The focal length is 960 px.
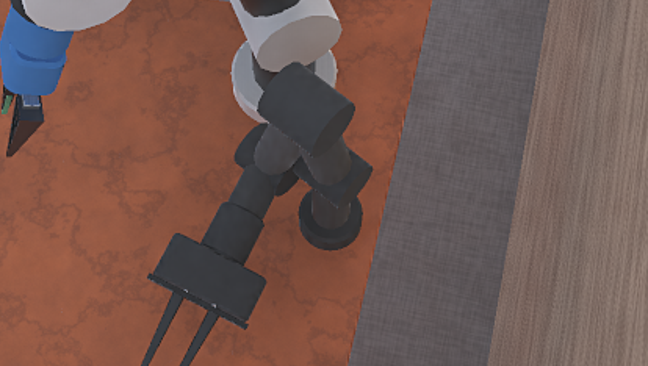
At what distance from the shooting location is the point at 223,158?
122.6 centimetres

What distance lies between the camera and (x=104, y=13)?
2.943ft

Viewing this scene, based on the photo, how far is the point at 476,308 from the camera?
180.1 centimetres

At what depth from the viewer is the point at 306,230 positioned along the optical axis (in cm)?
115.5

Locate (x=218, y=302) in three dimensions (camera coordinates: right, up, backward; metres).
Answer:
(-0.112, -0.127, -1.028)

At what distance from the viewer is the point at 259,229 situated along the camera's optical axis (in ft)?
3.497

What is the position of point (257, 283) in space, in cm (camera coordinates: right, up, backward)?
(-7.2, -10.9, -104.2)

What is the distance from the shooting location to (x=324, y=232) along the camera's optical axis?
45.31 inches

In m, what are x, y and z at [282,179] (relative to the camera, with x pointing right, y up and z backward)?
(-0.046, 0.004, -1.069)

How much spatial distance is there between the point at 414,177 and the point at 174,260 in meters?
0.945

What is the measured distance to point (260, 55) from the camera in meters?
1.071

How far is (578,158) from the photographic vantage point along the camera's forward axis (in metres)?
1.295

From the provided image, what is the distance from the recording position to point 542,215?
1502 mm
